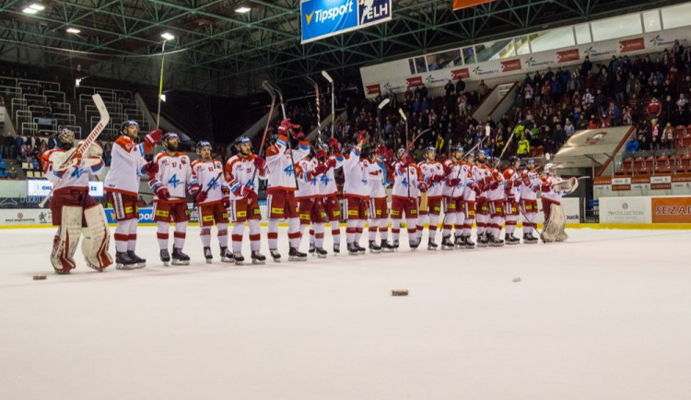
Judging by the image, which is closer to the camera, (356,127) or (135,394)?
(135,394)

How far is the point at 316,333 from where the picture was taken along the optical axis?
3816 millimetres

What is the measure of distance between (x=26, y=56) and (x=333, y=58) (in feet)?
44.0

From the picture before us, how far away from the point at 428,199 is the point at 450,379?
8.59 m

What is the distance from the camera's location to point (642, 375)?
9.28ft

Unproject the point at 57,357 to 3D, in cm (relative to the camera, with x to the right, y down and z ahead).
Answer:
(-137, 75, 325)

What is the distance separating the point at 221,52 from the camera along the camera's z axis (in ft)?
99.1

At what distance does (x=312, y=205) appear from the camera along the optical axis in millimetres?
10070

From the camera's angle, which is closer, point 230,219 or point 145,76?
point 230,219

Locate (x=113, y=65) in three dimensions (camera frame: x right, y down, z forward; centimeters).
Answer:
(-947, -548, 2789)

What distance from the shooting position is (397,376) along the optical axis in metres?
2.87

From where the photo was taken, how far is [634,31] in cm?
2397

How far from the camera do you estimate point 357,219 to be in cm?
1044

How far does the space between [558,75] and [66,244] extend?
69.6 feet

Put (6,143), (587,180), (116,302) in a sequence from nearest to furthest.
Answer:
1. (116,302)
2. (587,180)
3. (6,143)

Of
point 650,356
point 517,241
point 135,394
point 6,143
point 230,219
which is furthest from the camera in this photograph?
point 6,143

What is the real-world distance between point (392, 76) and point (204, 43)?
27.1ft

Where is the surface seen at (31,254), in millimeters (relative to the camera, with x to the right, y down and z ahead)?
(-4840, 846, 10523)

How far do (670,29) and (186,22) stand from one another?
55.2ft

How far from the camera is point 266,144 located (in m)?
31.1

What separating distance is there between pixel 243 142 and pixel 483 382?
664 cm

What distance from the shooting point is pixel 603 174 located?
1819cm

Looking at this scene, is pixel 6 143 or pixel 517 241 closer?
pixel 517 241
